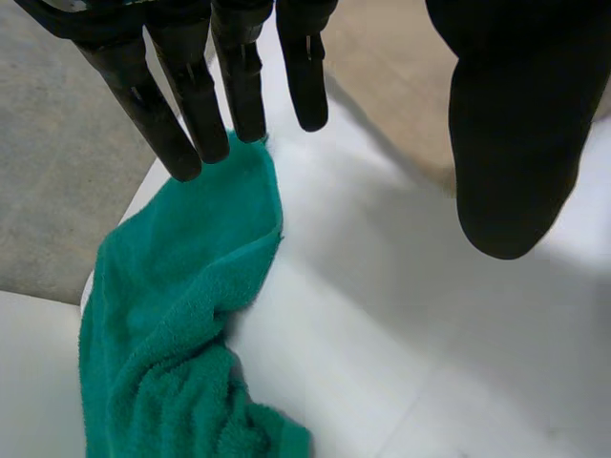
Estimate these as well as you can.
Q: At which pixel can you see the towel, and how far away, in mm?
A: (182, 316), 270 mm
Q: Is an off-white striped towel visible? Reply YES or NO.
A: NO.
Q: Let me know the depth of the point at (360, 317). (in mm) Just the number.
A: 243
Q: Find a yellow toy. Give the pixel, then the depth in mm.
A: No yellow toy in view.
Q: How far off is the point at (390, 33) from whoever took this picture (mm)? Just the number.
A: 320
